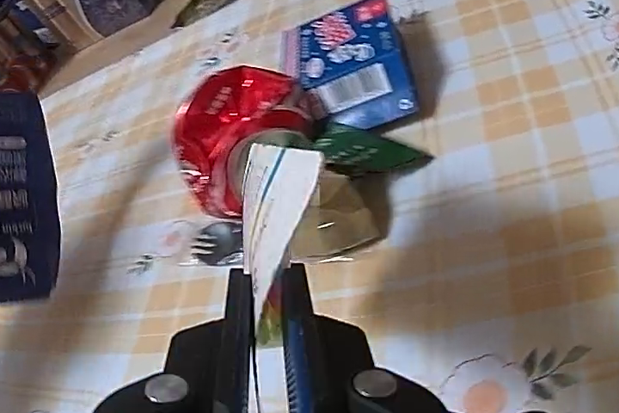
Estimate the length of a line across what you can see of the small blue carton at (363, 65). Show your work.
Actual size: about 6.5 cm
Edge pixels: (304, 89), (405, 50)
Size in the image = sqrt((405 - 304)^2 + (89 - 50)^2) = 108 px
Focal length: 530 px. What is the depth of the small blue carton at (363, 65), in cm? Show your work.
Depth = focal length * actual size / size in the image = 530 * 6.5 / 108 = 31.9 cm
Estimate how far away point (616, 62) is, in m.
0.247
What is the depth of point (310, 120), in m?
0.297
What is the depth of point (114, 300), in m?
0.332
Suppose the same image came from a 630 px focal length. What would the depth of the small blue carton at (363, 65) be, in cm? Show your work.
Depth = focal length * actual size / size in the image = 630 * 6.5 / 108 = 37.9 cm
